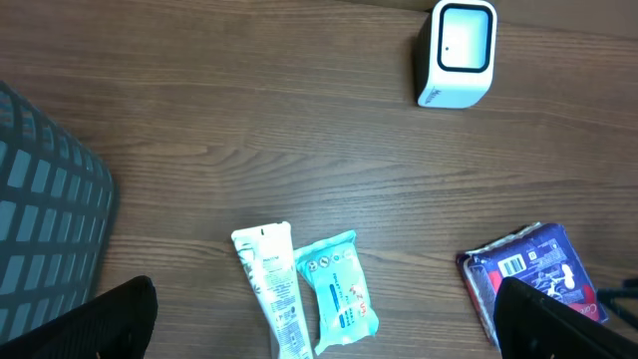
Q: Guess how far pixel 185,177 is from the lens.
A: 41.9 cm from the camera.
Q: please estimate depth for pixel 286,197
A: The camera is 42.7 cm from pixel 286,197.
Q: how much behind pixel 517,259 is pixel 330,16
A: Pixel 330,16 sits 10.8 cm further back.
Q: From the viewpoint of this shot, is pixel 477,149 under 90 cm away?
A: yes
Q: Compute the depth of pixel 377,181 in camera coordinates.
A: About 44.4 cm from the camera.
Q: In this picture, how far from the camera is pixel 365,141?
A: About 45.5 cm.
